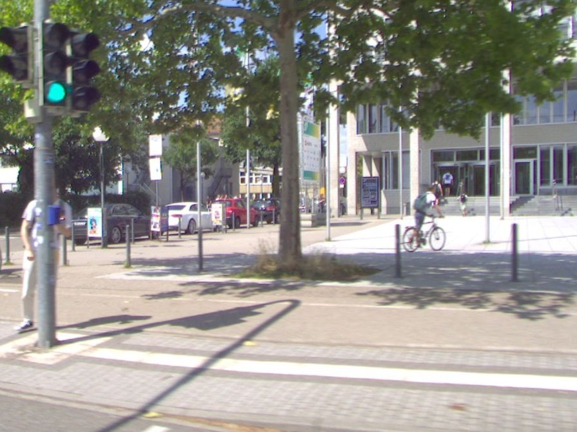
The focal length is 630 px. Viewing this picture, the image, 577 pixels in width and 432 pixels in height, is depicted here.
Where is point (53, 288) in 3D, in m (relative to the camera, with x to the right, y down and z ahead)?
(-2.45, 0.74, 6.32)

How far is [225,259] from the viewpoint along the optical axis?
51.5 ft

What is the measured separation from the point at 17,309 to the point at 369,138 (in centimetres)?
4452

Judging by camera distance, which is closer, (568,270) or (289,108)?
(289,108)

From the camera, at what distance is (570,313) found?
24.0ft

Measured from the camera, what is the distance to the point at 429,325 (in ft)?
22.6

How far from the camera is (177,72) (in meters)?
14.6

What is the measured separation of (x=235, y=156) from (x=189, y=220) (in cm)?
4977

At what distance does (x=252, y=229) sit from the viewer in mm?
30239

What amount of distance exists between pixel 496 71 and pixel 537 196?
1609 inches

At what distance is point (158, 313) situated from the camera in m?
7.78

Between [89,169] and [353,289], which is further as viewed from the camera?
[89,169]

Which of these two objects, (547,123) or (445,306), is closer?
(445,306)

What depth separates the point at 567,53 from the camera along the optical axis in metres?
13.0

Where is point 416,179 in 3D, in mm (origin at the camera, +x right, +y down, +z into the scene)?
(8302, -2380, 44619)

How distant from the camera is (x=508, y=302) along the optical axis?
7.89m

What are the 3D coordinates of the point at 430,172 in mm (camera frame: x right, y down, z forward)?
(10184, -3097, 49688)

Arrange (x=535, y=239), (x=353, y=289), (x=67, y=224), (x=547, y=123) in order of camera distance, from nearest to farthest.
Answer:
(x=67, y=224)
(x=353, y=289)
(x=535, y=239)
(x=547, y=123)

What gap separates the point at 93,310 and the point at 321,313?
292 centimetres

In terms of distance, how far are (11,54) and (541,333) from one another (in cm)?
559

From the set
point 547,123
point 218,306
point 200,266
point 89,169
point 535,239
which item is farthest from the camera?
point 89,169

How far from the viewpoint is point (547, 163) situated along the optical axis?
157 feet

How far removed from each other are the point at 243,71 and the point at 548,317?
7.93 meters
